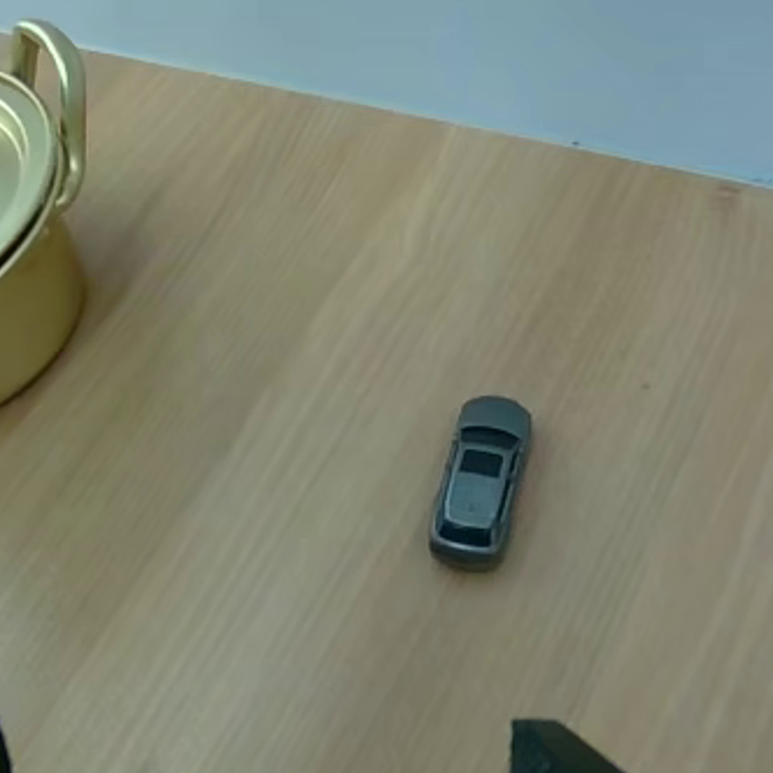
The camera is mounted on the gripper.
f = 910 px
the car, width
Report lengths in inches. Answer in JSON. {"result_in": 0.9}
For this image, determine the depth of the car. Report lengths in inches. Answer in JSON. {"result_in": 11.9}
